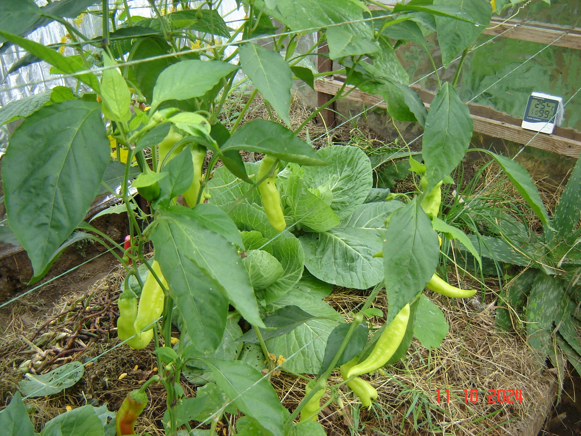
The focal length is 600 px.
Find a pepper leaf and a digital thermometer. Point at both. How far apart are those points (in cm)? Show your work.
Pepper leaf: at (53, 175), depth ~ 61.6 cm
Digital thermometer: at (542, 113), depth ~ 179.1 cm
Offset across the image ~ 102.9 cm
Depth offset = 179.1 - 61.6 = 117.5 cm
Straight-line distance = sqrt(offset across the image**2 + depth offset**2) = sqrt(102.9**2 + 117.5**2) = 156.2 cm
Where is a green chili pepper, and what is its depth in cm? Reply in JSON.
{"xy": [271, 195], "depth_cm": 83.6}
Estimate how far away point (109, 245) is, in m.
1.956
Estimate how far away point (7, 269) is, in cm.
174.2
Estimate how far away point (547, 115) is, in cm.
178.6
